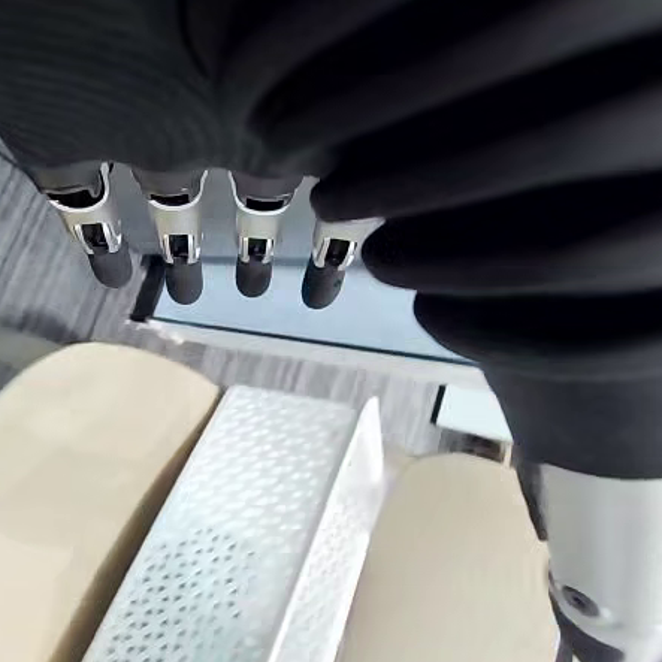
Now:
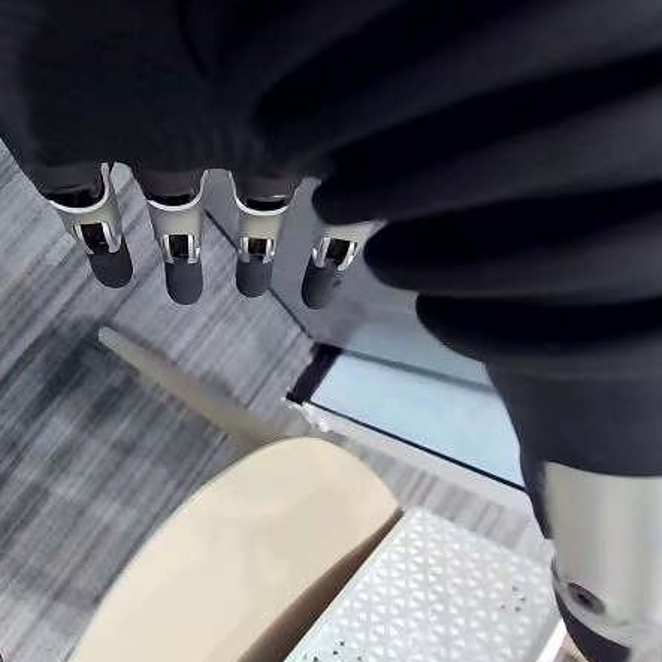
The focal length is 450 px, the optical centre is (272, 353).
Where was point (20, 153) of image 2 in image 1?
on the gripper
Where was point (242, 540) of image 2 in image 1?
[50, 465]
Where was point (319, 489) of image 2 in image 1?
[131, 392]
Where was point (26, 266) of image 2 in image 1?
out of view
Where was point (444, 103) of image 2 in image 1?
on the gripper
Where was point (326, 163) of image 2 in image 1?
on the gripper
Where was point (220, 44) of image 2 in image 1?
on the gripper
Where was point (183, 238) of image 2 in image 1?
on the gripper
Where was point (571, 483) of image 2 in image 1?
on the gripper
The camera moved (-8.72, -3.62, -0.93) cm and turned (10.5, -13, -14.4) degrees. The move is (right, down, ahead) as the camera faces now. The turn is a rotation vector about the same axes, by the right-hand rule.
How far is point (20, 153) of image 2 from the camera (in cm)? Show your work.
Same point in image 1: it moves with the camera, so can't triangulate
Estimated depth ≈ 8.3 cm
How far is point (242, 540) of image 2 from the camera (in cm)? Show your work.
Same point in image 1: (50, 465)
Lens distortion: small
Without the rotation = (50, 465) rotated by (-10.5, 13, 14.4) degrees = (128, 497)
Shift in x = 128 − 242 = -114 px
Pixels from centre = 128 − 272 = -144 px
Depth = (focal length × move right − pixels from centre × move ahead) / shift = (450 × (-8.72) − (-144) × (-0.93)) / (-114) = (-3924 − 133.92) / (-114) = -4057.92 / (-114) = 35.6 cm
